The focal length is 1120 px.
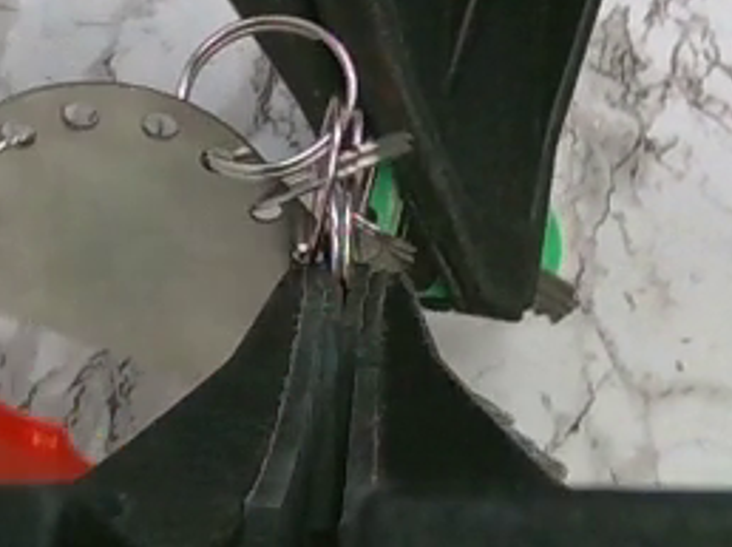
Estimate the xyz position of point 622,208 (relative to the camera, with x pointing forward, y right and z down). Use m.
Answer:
(0.337, 0.078, -0.020)

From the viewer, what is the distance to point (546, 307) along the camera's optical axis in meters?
0.192

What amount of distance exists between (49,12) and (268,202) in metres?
0.218

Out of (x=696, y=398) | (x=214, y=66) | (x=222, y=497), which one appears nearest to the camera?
(x=222, y=497)

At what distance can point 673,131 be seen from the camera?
0.360 m

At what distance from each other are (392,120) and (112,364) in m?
0.138

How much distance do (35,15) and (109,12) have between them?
22 millimetres

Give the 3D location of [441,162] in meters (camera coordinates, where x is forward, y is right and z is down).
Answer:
(0.168, 0.011, -0.017)

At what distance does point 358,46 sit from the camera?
164mm

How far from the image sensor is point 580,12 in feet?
0.600

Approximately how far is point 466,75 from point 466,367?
135 millimetres

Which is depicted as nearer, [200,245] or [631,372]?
[200,245]

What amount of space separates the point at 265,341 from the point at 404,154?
59 millimetres

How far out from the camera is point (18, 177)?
0.147 m

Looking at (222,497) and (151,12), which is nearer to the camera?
(222,497)

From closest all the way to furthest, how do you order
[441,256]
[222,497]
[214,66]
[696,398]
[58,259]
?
[222,497], [58,259], [441,256], [696,398], [214,66]

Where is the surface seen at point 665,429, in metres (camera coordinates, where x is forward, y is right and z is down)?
(0.296, 0.079, 0.041)

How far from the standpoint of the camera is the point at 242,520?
0.073 m

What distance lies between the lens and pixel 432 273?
0.177m

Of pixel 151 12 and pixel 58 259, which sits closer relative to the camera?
pixel 58 259

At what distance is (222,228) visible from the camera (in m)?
0.155

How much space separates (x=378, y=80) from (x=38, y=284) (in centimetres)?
5.7

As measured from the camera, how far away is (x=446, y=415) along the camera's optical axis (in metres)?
0.097
